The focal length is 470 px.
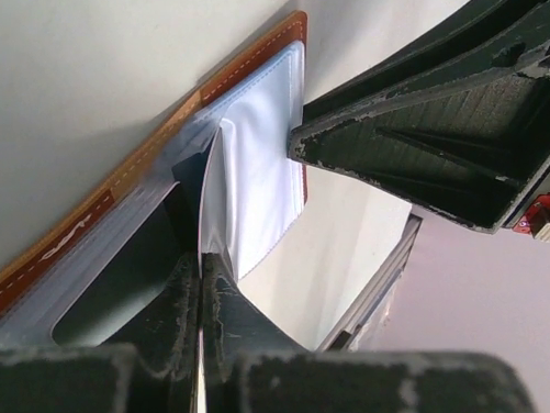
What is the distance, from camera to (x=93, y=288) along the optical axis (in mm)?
125

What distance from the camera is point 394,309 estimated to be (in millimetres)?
734

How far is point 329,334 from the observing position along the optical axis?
44.9 cm

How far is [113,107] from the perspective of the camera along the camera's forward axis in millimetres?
115

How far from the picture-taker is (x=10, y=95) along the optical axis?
0.089 m

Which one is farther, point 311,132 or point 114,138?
point 311,132

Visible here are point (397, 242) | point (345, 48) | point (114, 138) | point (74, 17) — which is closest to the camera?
point (74, 17)

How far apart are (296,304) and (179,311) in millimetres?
237

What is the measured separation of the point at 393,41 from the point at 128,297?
0.217m

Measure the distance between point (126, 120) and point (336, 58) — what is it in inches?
5.09

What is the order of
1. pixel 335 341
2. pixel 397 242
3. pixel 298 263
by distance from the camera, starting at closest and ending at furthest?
pixel 298 263 → pixel 335 341 → pixel 397 242

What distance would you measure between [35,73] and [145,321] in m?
0.056

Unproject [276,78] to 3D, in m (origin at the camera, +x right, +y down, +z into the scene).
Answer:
(0.000, -0.046, 0.170)

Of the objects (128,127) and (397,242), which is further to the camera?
(397,242)

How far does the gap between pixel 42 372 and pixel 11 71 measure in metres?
0.078

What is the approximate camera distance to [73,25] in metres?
0.096

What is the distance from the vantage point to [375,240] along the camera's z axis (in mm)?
455

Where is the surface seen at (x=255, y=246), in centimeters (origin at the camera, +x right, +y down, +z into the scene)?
(-0.9, 1.7, 19.8)

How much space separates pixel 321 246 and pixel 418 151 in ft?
0.488

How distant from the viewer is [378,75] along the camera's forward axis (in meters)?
0.181

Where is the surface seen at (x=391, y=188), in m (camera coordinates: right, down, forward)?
(0.043, -0.007, 0.188)

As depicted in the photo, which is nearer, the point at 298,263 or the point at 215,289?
the point at 215,289

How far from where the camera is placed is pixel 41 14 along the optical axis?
89 mm
